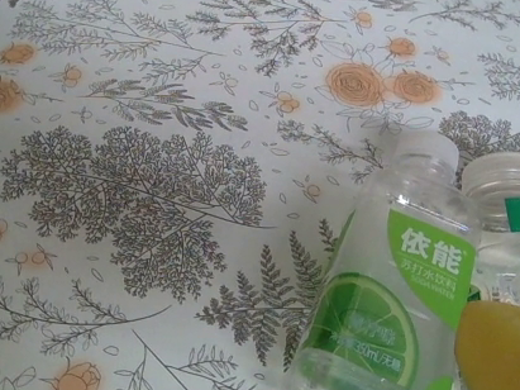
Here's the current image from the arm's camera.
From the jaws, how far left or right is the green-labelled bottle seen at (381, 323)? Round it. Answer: Right 7 cm
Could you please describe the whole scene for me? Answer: A clear plastic bottle with a white cap and a green and white label stands on a surface patterned with grey plants and orange flowers. Beside it, at the right edge, are part of another clear container and a rounded yellow object.
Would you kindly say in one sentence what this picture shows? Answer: The picture shows a clear bottle with a green label on a floral-patterned surface, with another clear container and a yellow object partly in view at the right.
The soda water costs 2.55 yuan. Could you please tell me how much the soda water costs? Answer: 2.55 yuan
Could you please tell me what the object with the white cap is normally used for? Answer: It is normally used for holding a drink.
